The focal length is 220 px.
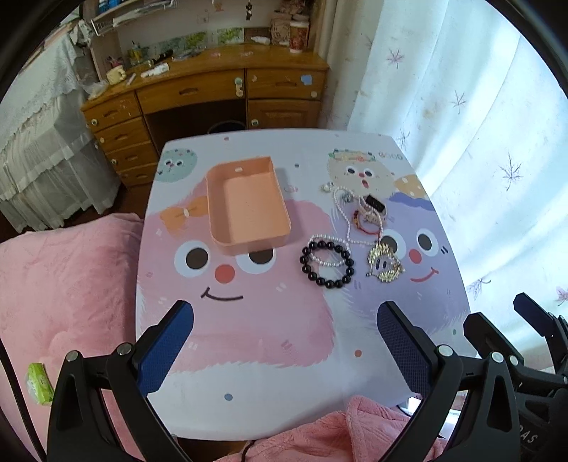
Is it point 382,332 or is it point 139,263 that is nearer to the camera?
point 382,332

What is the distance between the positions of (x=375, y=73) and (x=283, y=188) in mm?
456

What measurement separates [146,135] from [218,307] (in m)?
1.003

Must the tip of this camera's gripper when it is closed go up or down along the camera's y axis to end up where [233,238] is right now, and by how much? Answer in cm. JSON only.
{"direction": "up", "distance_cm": 4.0}

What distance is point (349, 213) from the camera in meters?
0.423

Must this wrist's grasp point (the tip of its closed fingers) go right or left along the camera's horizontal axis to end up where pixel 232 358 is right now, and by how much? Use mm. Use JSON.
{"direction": "left", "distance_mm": 76}

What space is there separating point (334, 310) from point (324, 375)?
108 millimetres

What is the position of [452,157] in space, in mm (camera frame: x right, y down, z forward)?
(384, -189, 358)

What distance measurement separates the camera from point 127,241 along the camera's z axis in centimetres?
54.5

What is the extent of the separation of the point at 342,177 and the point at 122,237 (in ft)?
2.097

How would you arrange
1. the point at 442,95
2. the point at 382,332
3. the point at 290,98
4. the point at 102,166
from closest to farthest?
the point at 382,332, the point at 442,95, the point at 290,98, the point at 102,166

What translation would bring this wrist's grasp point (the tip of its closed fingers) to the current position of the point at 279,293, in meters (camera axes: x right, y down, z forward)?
(-0.006, 0.048, 0.214)

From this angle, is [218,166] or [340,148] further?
[340,148]

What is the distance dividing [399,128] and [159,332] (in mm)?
720

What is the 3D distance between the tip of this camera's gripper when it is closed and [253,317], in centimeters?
21.6

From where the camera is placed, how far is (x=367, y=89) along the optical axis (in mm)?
503

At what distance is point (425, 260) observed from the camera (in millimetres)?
388

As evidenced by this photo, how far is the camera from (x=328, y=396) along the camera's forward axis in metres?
0.272

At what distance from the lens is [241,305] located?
1.087 feet

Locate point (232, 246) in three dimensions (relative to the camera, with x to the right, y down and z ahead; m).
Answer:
(-0.078, 0.009, 0.335)

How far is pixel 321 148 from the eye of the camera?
1.665 ft

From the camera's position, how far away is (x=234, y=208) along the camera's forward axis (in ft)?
1.341

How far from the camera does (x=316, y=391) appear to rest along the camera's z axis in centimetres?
27.6

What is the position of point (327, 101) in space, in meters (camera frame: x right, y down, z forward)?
(0.200, -0.631, 0.828)

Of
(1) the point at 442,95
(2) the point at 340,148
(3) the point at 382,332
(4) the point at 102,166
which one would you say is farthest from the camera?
(4) the point at 102,166

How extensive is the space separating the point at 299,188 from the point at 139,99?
879 millimetres
